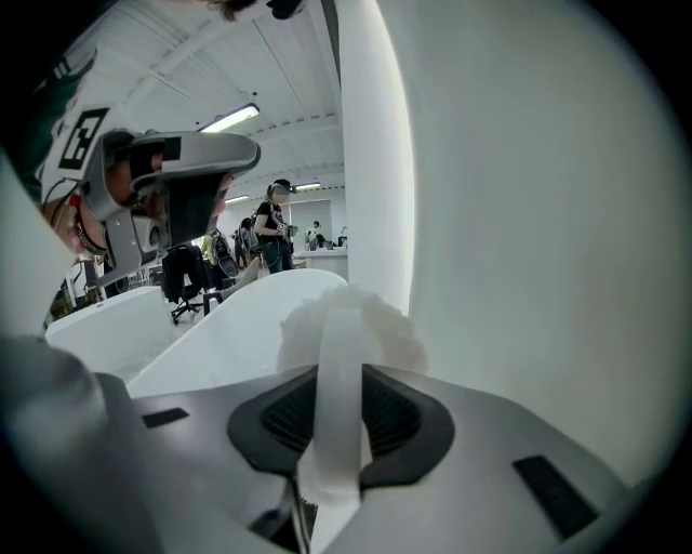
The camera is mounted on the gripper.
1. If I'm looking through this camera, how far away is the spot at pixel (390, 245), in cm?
38.8
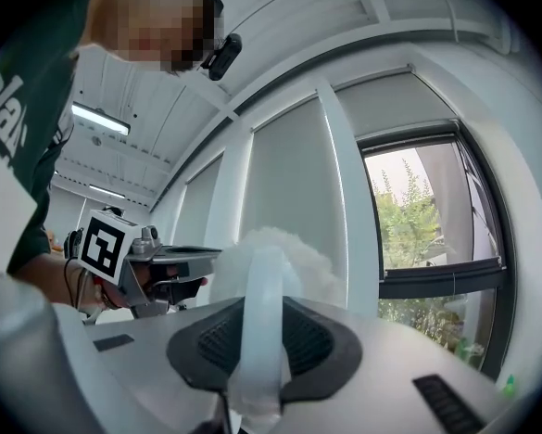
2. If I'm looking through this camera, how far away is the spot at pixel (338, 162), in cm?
52.1
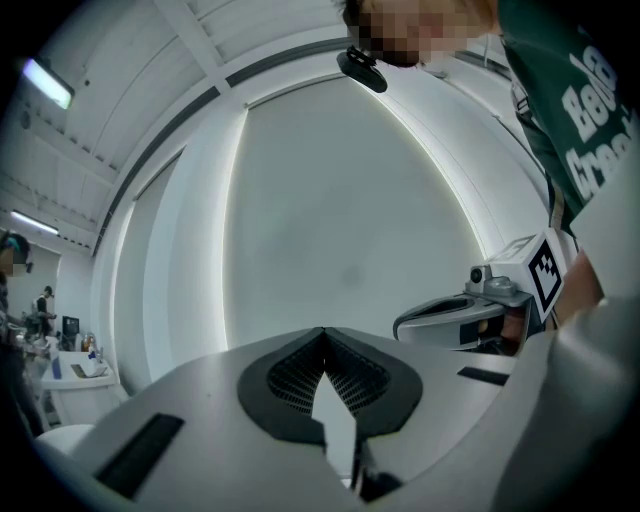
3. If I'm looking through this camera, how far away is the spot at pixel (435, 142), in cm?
33.7
